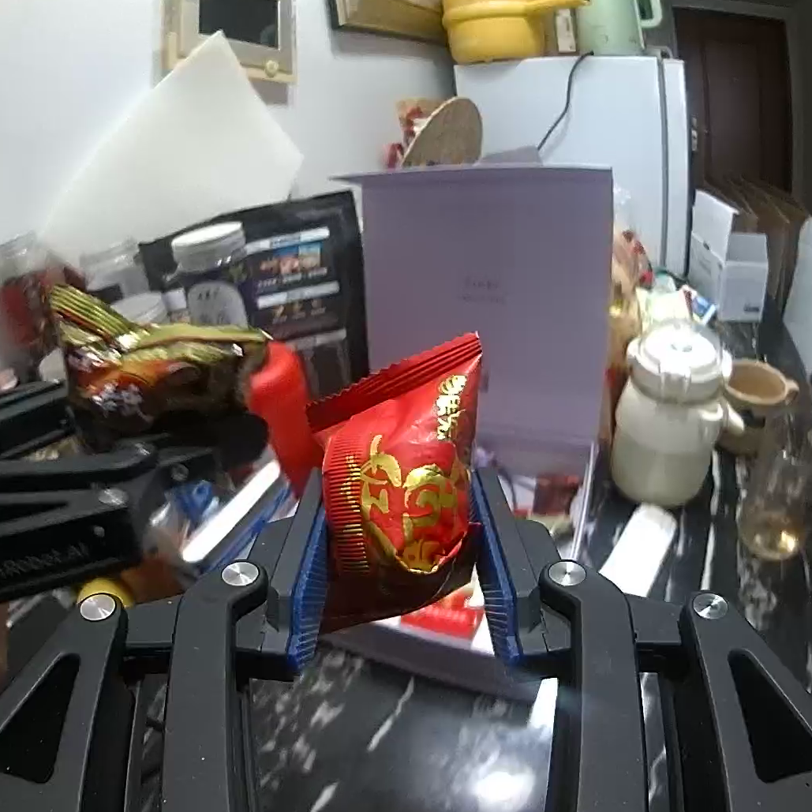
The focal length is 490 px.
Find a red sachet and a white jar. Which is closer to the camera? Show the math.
Red sachet: at (398, 434), depth ≈ 10.3 cm
White jar: at (674, 409), depth ≈ 34.0 cm
Comparison: 10.3 < 34.0
Answer: red sachet
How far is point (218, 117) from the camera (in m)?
0.528
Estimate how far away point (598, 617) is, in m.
0.063
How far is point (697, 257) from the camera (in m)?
0.790
